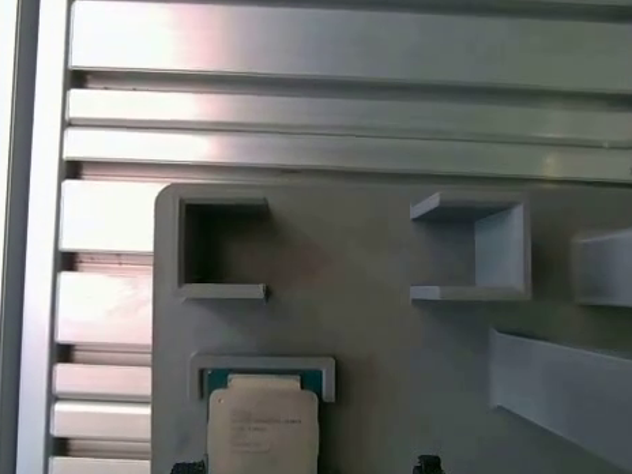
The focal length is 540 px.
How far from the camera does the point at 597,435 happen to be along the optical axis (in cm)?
15.8

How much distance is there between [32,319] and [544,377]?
205 mm

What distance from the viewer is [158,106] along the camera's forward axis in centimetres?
23.6

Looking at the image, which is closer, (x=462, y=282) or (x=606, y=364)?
(x=606, y=364)

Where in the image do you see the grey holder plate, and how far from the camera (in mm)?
[388,330], 227 mm

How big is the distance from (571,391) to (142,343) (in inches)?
6.46

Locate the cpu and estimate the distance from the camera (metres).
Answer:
[263,435], 0.204 metres

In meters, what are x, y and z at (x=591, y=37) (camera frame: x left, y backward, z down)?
(-0.122, -0.253, -0.088)

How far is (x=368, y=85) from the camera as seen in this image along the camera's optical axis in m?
0.244

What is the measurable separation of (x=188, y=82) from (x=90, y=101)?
44 mm

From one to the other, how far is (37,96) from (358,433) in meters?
0.201

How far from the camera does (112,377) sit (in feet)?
0.735

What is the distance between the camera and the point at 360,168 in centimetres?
24.0

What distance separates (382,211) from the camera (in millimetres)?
232

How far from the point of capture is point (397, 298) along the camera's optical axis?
229 millimetres

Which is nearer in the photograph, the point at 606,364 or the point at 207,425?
the point at 606,364

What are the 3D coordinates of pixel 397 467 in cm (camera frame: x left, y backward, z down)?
(-3.4, -22.3, 9.6)

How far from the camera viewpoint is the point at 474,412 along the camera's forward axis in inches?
8.96

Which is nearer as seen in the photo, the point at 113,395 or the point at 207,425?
the point at 207,425
